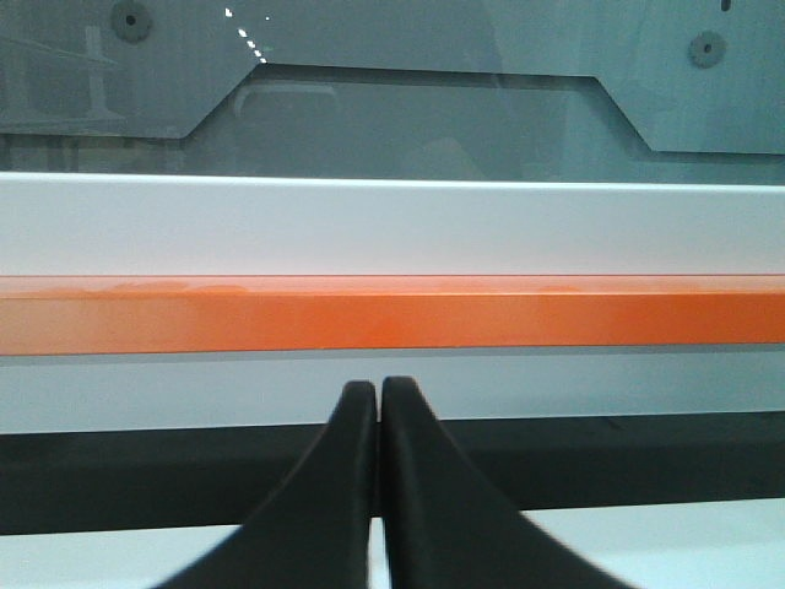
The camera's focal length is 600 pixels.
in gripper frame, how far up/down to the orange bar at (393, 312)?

Down: 2.1 cm

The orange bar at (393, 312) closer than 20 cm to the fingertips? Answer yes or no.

Yes

